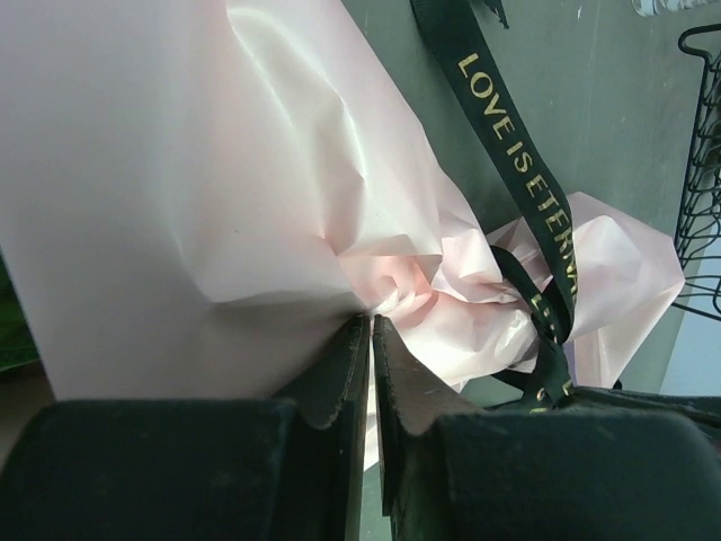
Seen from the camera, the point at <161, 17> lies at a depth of 10.1 centimetres.
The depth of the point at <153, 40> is 10.3 centimetres.
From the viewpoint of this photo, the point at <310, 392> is 8.4 centimetres away.
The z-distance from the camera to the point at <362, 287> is 13.7 centimetres.
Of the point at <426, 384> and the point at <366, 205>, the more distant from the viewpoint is the point at <366, 205>.
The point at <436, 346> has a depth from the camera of 16.2 centimetres.
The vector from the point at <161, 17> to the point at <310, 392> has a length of 9.2 centimetres.
